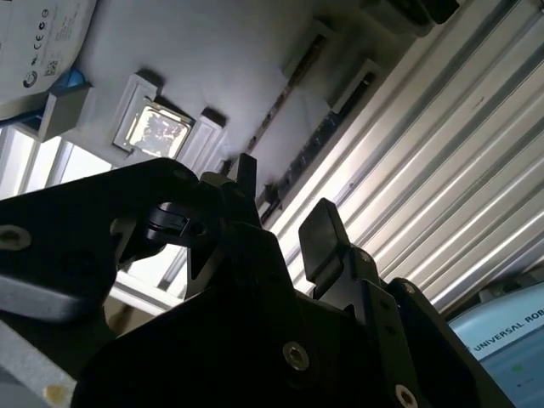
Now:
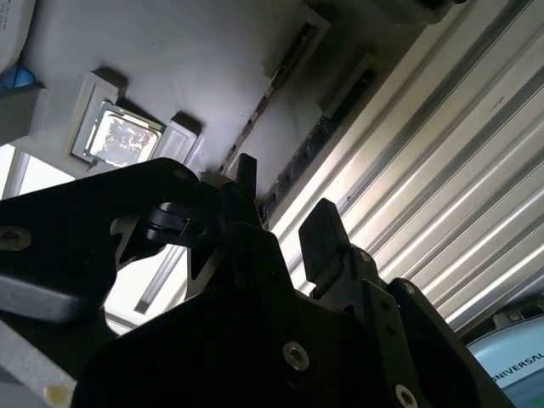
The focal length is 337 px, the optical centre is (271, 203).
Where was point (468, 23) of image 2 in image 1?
[454, 34]
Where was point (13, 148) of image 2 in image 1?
[60, 138]
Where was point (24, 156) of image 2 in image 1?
[67, 145]
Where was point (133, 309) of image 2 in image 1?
[155, 287]
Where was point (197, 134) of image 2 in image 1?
[222, 127]
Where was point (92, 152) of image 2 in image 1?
[131, 142]
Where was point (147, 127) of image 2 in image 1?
[179, 120]
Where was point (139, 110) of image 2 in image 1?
[173, 106]
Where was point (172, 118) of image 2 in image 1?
[202, 113]
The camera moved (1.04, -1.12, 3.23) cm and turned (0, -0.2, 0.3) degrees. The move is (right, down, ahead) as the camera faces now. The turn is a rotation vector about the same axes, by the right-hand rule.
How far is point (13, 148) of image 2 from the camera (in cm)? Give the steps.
Same point in image 1: (60, 138)
Lens distortion: small
With the camera's turn undone = (60, 138) rotated by (0, 0.2, -0.3) degrees = (61, 139)
Disparity in x = 61 - 13 = 48 px
Pixels from centre = 61 - 271 = -210 px
Depth = (focal length × move right - pixels from centre × move ahead) / disparity = (337 × 1.04 - (-210) × 3.23) / 48 = (350.48 - (-678.3)) / 48 = 1028.78 / 48 = 21.4 cm
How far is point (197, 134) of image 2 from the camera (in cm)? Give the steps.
Same point in image 1: (222, 127)
Lens distortion: small
With the camera's turn undone = (222, 127) rotated by (0, 0.2, -0.3) degrees = (223, 127)
Disparity in x = 223 - 197 = 26 px
Pixels from centre = 223 - 271 = -48 px
Depth = (focal length × move right - pixels from centre × move ahead) / disparity = (337 × 1.04 - (-48) × 3.23) / 26 = (350.48 - (-155.04)) / 26 = 505.52 / 26 = 19.4 cm
